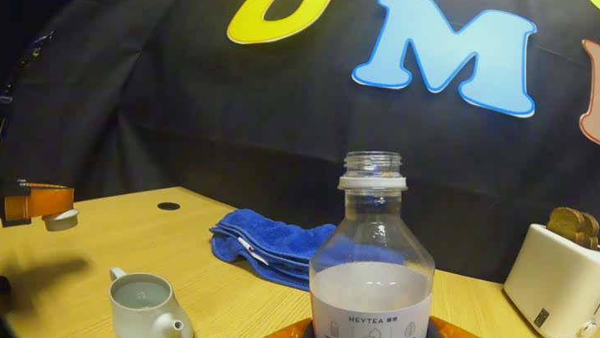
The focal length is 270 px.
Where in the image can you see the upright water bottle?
(372, 292)

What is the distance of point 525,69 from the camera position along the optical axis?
0.334 m

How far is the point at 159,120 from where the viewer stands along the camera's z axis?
0.704m

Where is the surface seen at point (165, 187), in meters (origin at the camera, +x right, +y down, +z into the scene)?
(-0.419, 0.043, 0.741)

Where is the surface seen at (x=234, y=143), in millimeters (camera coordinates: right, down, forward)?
(-153, -69, 597)

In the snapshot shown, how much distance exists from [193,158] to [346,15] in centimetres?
52.3

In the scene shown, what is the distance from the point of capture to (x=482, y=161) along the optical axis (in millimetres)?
369

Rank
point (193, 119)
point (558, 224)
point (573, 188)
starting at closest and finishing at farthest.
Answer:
1. point (558, 224)
2. point (573, 188)
3. point (193, 119)

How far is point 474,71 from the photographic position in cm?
37.6

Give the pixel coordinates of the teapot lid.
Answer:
(60,218)

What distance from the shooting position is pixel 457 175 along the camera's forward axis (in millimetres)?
388

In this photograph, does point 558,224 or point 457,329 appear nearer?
point 457,329

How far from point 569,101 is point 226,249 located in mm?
677

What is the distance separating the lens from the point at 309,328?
0.118m

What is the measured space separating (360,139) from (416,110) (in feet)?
0.383

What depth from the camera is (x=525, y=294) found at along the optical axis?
0.238 meters

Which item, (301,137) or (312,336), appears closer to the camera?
(312,336)

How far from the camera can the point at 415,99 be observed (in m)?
0.421

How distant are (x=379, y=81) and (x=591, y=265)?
46.2 centimetres
